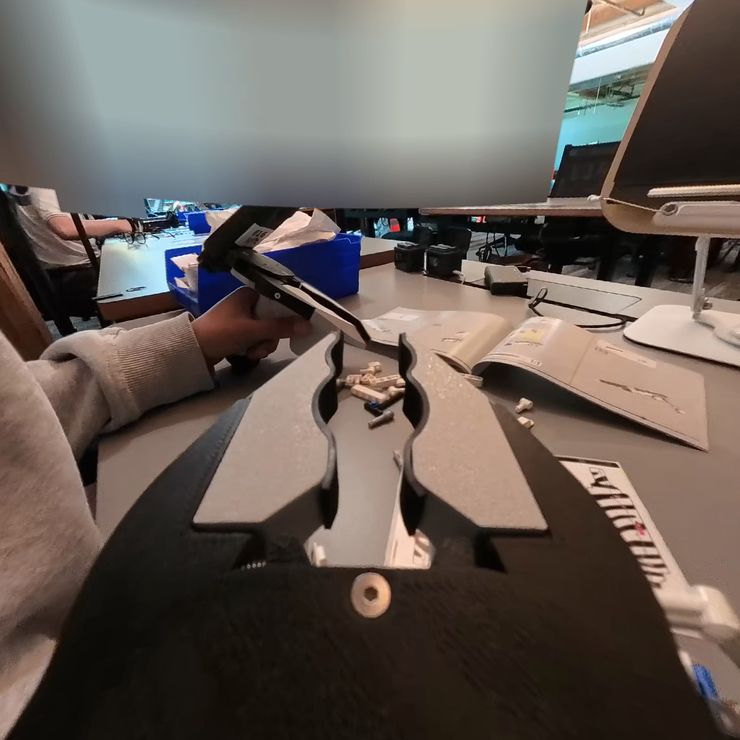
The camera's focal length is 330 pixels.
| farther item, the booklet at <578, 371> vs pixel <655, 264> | Pixel <655, 264> |
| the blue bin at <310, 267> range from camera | 0.543 m |
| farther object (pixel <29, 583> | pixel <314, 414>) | Pixel <29, 583> |
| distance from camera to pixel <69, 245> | 1.767 m |
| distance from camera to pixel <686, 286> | 2.637 m |
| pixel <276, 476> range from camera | 0.073 m |
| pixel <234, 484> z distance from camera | 0.071 m |
